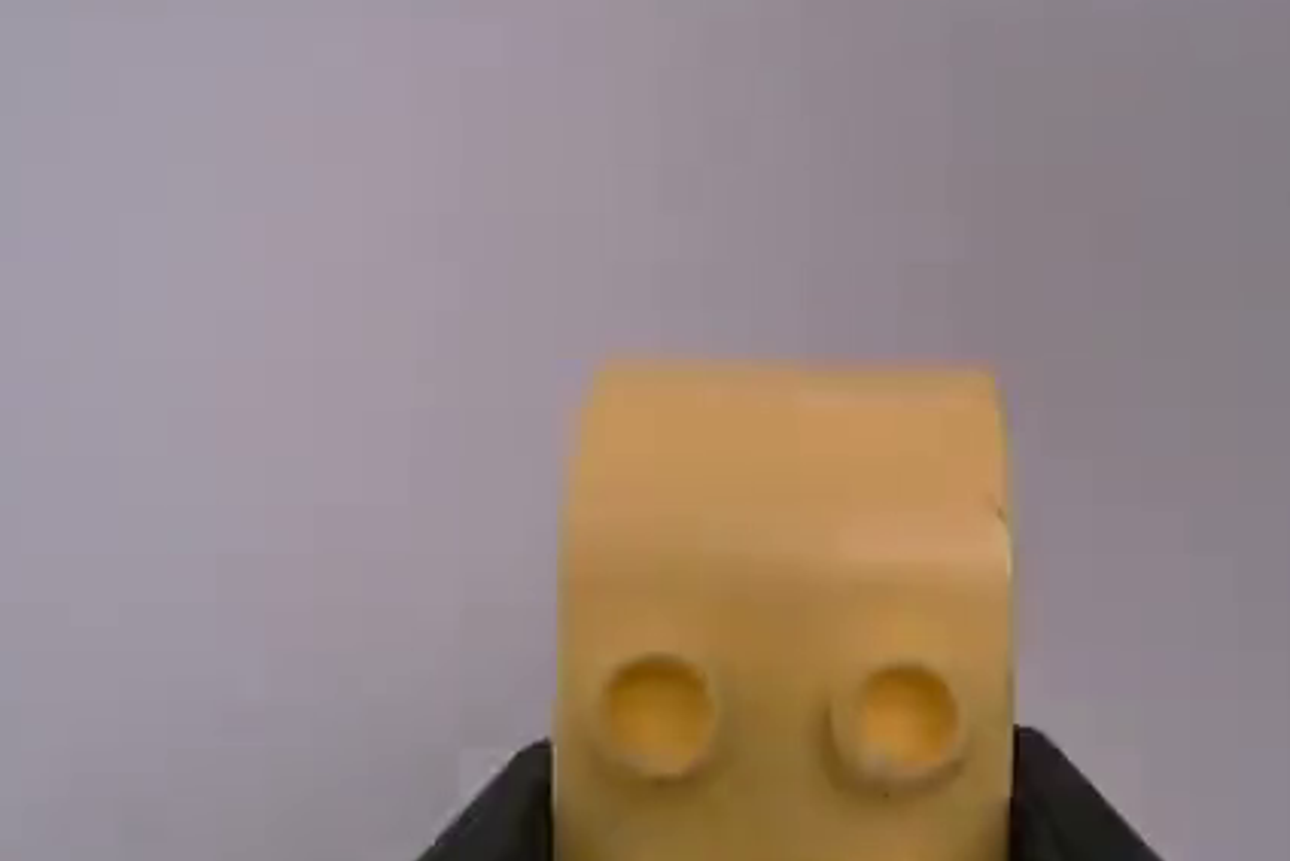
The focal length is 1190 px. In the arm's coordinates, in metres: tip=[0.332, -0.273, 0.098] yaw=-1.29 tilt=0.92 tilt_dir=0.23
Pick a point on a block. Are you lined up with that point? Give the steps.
Block: pixel (783, 646)
Going straight down, the gripper lands at: (783, 801)
Gap right in the picture ≈ -0.001 m
Gap up in the picture ≈ 0.008 m
Picture right, in the arm's axes = (cos(yaw), sin(yaw)) = (cos(-1.29), sin(-1.29)) = (0.277, -0.961)
Picture up, in the arm's axes = (-sin(yaw), cos(yaw)) = (0.961, 0.277)
Move = gap right · picture right + gap up · picture up = -0.001 · (0.277, -0.961) + 0.008 · (0.961, 0.277) = (0.007, 0.003) m
New position = tip + move = (0.332, -0.273) + (0.007, 0.003) = (0.339, -0.270) m
Distance to move = √(0.007² + 0.003²) = 0.008 m
Lined up (within 0.02 m)? 0.008 < 0.02, so yes
